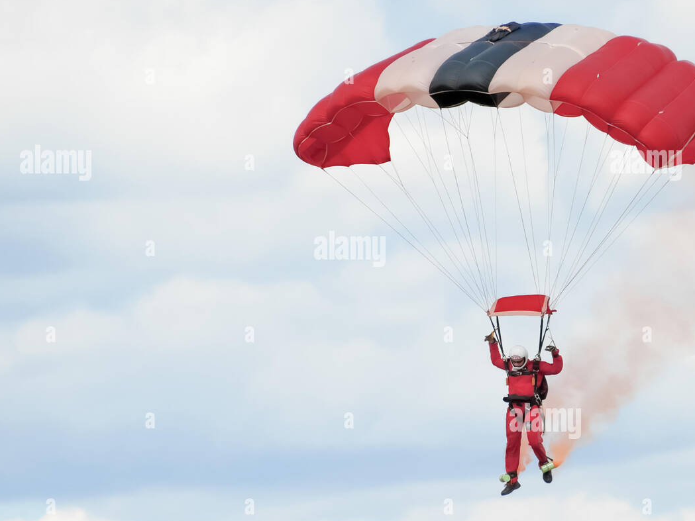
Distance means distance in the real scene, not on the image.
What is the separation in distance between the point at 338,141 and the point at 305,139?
95 centimetres

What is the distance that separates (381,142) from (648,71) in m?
4.97

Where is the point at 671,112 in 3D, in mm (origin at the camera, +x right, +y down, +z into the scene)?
(4665, -2137, 23911)

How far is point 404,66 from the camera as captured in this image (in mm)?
25176

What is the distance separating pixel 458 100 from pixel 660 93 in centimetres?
294

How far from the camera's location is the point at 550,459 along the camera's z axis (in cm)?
2407

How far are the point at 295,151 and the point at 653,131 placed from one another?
621 centimetres

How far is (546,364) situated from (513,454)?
4.66 ft

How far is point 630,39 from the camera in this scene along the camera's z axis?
25161 mm

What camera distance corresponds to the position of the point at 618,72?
24107 mm

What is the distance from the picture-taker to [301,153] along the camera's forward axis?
27055mm

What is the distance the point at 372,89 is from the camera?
25376mm

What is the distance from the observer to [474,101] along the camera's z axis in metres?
24.6

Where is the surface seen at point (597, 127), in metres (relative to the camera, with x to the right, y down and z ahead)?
(3.71, -1.97, 24.60)

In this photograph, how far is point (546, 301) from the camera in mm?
24147

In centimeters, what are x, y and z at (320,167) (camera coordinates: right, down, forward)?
(-44, -154, 2738)

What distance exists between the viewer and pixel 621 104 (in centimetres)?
2374

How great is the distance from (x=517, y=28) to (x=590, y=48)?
51.4 inches
